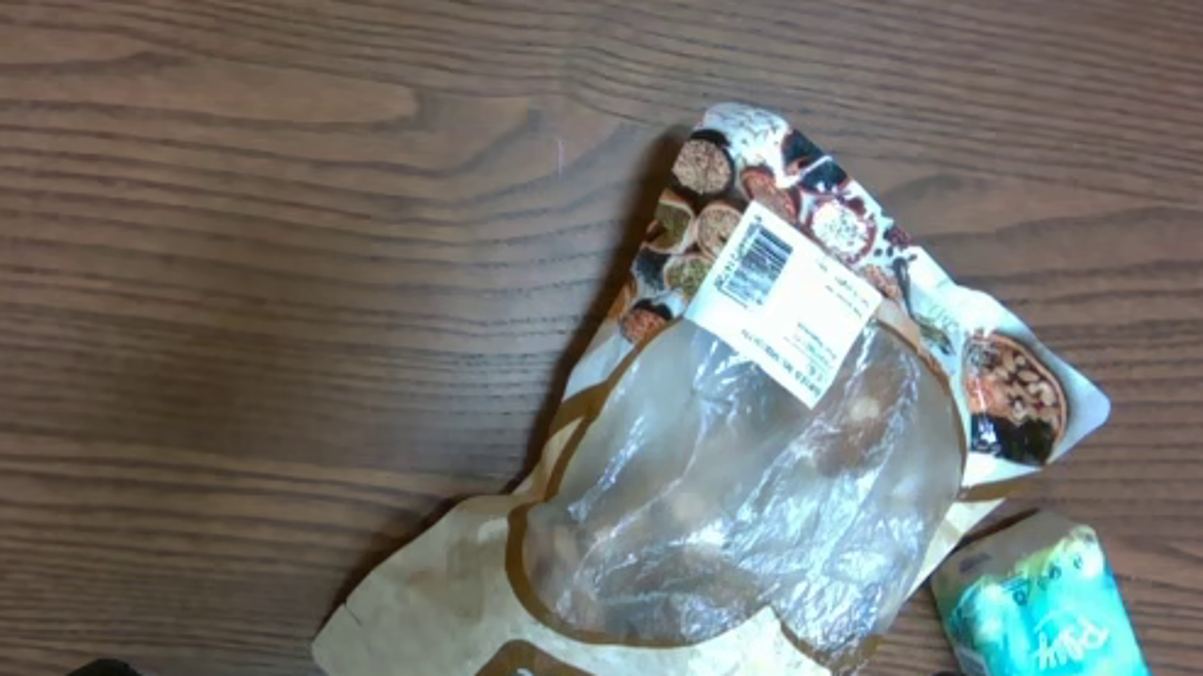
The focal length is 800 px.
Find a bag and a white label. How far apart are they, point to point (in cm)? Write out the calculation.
Bag: at (606, 640), depth ≈ 22.1 cm
White label: at (784, 303), depth ≈ 21.6 cm
Offset in the image plane ≈ 10.5 cm
Depth offset = 22.1 - 21.6 = 0.5 cm
Distance = √(offset in the image plane² + depth offset²) = √(10.5² + 0.5²) = 10.5 cm
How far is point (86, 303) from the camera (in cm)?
24.7
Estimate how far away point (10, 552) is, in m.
0.251
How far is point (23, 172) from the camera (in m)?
0.242
